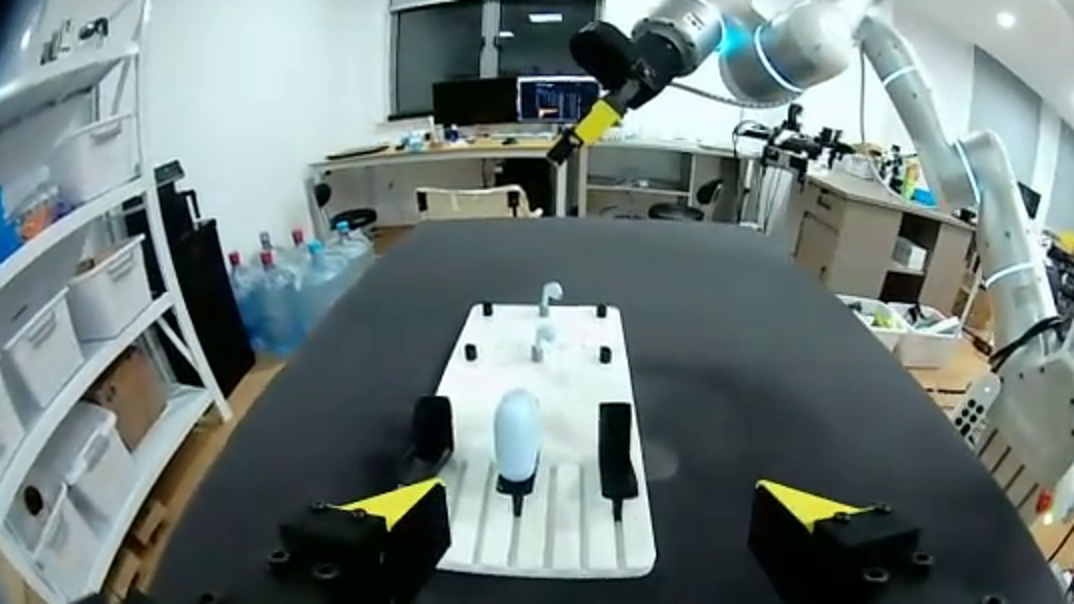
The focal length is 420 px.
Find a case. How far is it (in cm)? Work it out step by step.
Location: (517, 435)
Edges: (518, 389), (518, 485)
Span in pixels = 485 − 389 = 96 px
Real span ≈ 5.5 cm
Depth = focal length × real span / span in pixels = 420 × 5.5 / 96 = 24.1 cm
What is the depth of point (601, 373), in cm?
35.8
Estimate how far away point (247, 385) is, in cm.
133.9
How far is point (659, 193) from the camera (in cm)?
255.4
